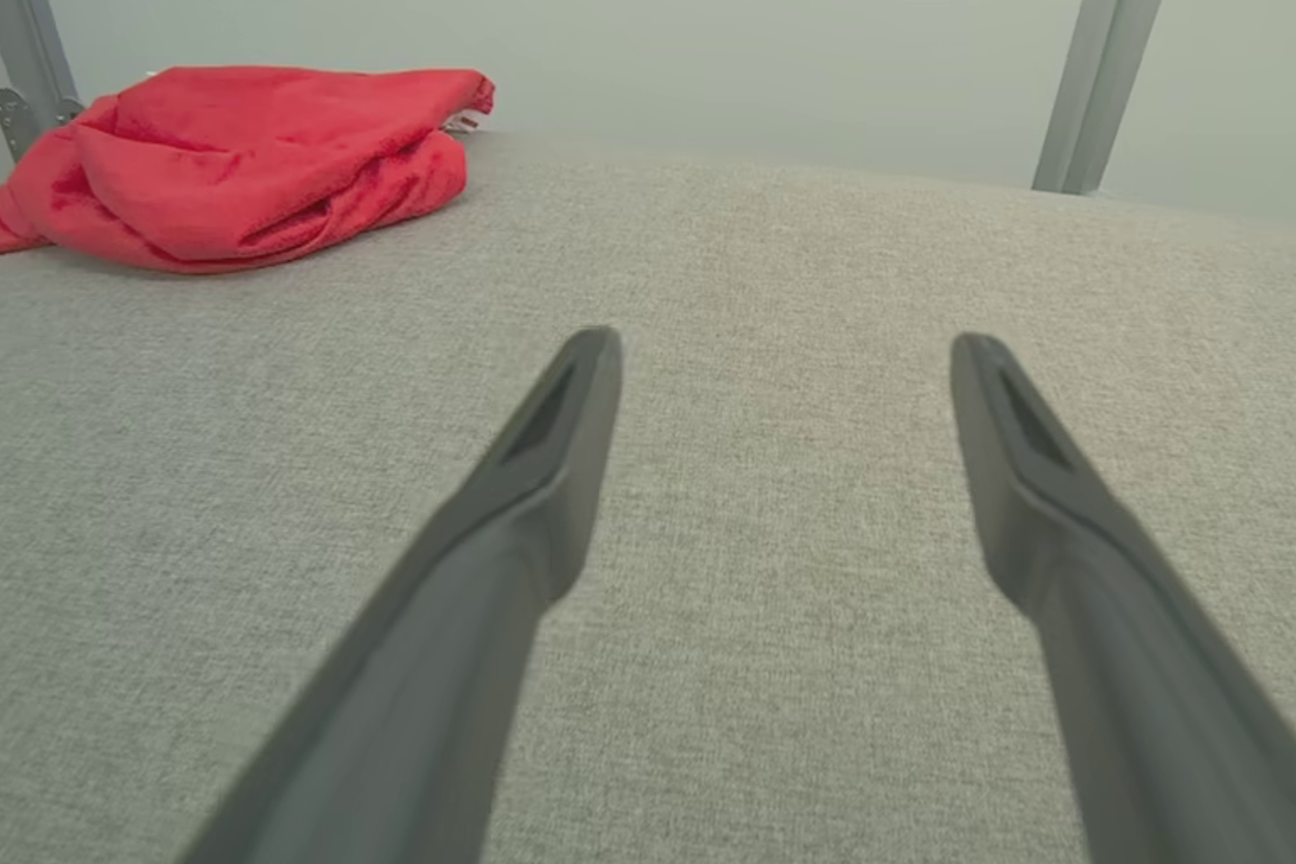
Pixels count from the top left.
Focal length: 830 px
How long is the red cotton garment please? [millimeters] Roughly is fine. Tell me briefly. The length of the red cotton garment is about 190 mm.
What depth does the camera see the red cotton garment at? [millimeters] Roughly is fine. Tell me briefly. The red cotton garment lies at roughly 347 mm from the camera.
